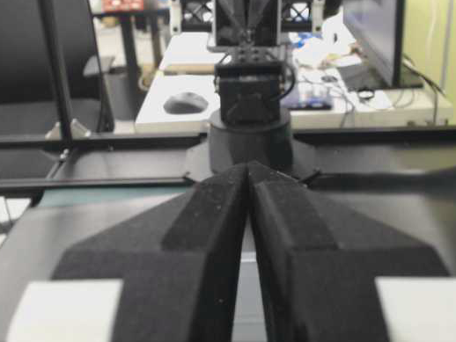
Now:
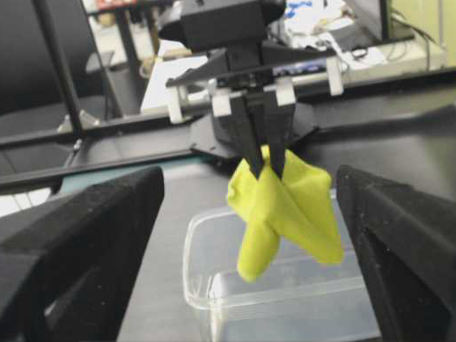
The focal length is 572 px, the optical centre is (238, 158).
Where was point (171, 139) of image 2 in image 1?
[164, 163]
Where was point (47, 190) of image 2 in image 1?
[27, 201]
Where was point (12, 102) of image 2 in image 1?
[3, 94]
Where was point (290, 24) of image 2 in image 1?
[298, 54]
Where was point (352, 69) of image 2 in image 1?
[357, 111]
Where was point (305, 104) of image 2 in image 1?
[307, 144]
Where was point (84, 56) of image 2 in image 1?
[84, 57]
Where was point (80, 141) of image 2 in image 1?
[67, 151]
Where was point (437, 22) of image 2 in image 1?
[440, 70]
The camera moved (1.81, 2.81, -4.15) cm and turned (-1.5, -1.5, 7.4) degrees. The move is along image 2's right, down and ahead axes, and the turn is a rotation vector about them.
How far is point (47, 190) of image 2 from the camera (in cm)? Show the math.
Match in image 1: (27, 201)
Lens distortion: small
Without the rotation = (27, 201) rotated by (1.5, 1.5, -7.4) degrees = (50, 211)
Parallax in y = 211 - 190 = 21 px
Pixels from centre = 211 - 158 = 53 px
Depth = (focal length * move down - pixels from centre * move ahead) / parallax = (572 * 2.81 - 53 * (-4.15)) / 21 = (1607.32 - (-219.95)) / 21 = 1827.27 / 21 = 87.0 cm
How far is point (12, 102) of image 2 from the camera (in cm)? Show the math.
Match in image 1: (3, 94)
Lens distortion: small
Without the rotation = (3, 94) rotated by (1.5, 1.5, -7.4) degrees = (13, 109)
Parallax in y = 109 - 102 = 7 px, too small to triangulate
Depth ≈ 182.1 cm
